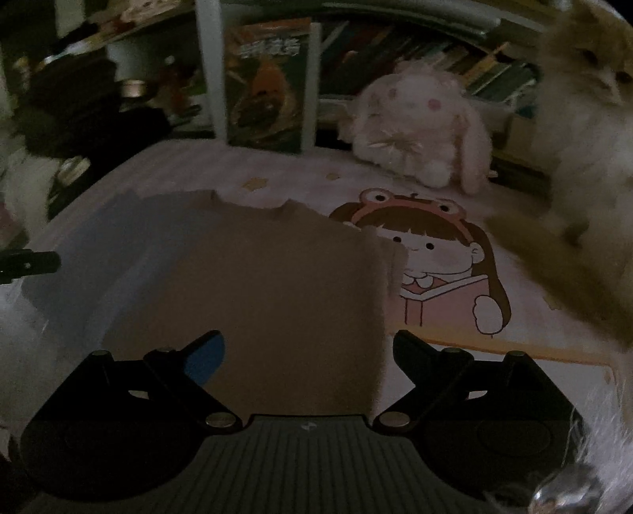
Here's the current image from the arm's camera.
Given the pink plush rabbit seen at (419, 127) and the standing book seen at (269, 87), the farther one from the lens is the standing book.
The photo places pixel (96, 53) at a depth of 0.416 meters.
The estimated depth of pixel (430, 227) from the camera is 0.318 meters.
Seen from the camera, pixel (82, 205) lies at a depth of 0.401 meters.
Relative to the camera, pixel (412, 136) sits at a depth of 0.353 meters.
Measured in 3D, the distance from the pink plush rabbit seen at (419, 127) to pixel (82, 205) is 0.549 meters.
